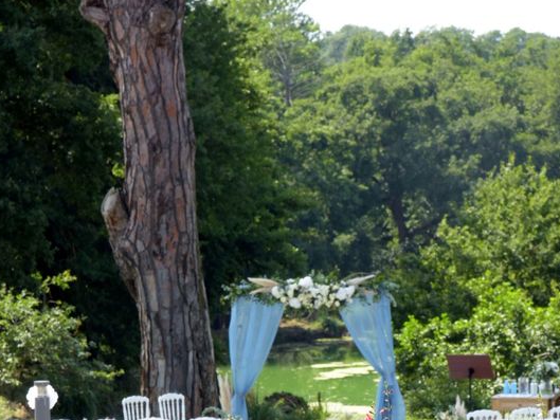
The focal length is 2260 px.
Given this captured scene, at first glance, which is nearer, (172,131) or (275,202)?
(172,131)

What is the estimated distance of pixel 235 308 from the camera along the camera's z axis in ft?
72.2

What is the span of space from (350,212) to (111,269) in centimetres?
4230

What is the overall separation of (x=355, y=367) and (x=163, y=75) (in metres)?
36.8

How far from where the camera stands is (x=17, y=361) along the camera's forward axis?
27672 mm

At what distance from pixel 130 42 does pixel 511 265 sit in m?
20.4

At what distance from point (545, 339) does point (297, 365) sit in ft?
97.6

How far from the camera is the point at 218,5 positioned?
48428 millimetres

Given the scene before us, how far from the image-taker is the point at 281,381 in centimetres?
5391

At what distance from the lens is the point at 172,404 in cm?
2070

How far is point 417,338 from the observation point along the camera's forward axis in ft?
110

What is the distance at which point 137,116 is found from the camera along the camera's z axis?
72.1 feet

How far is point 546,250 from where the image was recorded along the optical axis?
4046 centimetres

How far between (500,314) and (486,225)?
37.7 ft

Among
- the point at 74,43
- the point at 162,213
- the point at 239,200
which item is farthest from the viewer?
the point at 239,200

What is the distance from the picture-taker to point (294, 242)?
6869cm

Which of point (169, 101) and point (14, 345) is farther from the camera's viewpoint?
point (14, 345)

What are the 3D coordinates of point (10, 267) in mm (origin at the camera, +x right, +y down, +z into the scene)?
(-3598, 762, 30152)

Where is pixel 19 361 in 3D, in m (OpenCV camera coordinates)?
(-3.20, 1.86, 27.78)

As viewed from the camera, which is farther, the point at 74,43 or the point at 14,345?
the point at 74,43

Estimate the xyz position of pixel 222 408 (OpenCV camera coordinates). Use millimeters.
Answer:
(-570, 1986, 22595)

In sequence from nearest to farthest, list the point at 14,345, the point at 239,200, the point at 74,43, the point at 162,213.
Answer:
the point at 162,213 < the point at 14,345 < the point at 74,43 < the point at 239,200

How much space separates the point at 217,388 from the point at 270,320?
1.49 metres
